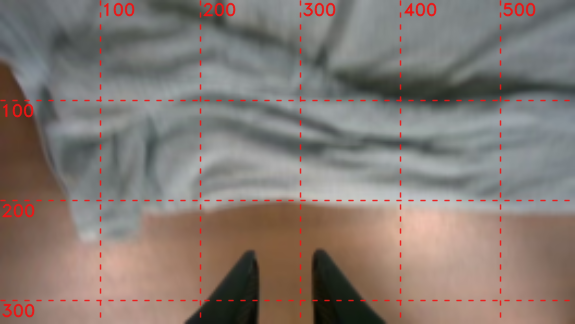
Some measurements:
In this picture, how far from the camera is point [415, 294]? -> 304 mm
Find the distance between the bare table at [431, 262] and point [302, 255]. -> 132 mm
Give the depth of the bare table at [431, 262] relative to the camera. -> 287 mm
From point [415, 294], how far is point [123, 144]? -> 307 mm
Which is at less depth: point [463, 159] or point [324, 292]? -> point [324, 292]
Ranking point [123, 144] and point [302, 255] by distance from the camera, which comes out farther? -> point [302, 255]
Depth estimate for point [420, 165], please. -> 234 mm
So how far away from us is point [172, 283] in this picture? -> 260 mm
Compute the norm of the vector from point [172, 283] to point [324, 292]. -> 233 mm
